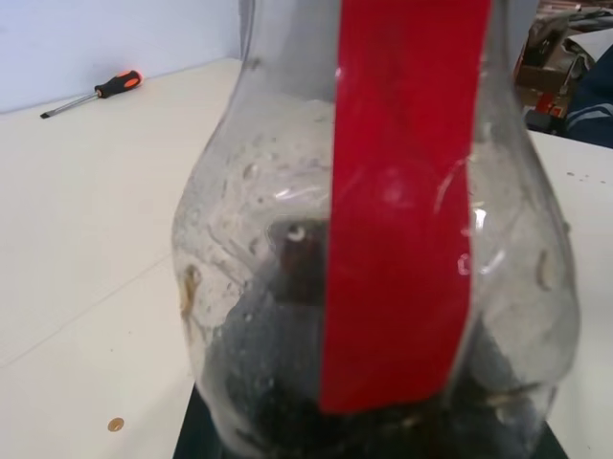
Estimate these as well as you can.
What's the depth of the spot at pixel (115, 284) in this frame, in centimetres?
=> About 29.2 cm.
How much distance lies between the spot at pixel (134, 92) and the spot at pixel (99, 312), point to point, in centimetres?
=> About 52.2 cm apart.
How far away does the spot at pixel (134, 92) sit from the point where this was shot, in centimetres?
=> I'd estimate 66.3 cm.
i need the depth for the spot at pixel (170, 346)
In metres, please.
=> Estimated at 0.249 m.
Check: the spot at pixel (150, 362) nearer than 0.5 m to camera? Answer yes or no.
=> Yes
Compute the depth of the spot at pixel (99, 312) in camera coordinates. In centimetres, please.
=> Its depth is about 26.9 cm.
